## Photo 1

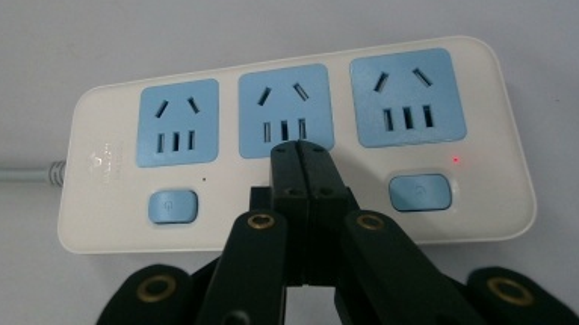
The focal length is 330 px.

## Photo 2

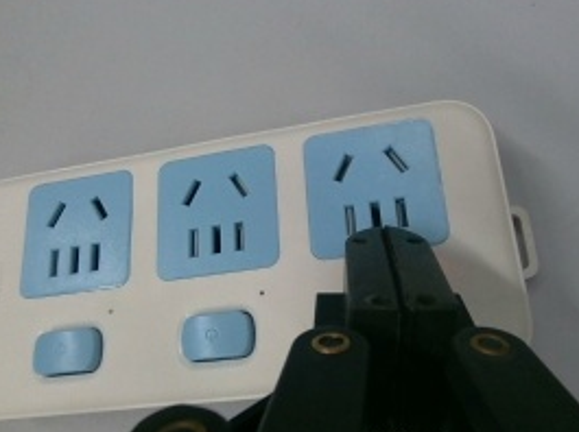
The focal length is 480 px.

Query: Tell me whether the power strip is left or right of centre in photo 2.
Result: left
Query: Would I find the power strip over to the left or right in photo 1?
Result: right
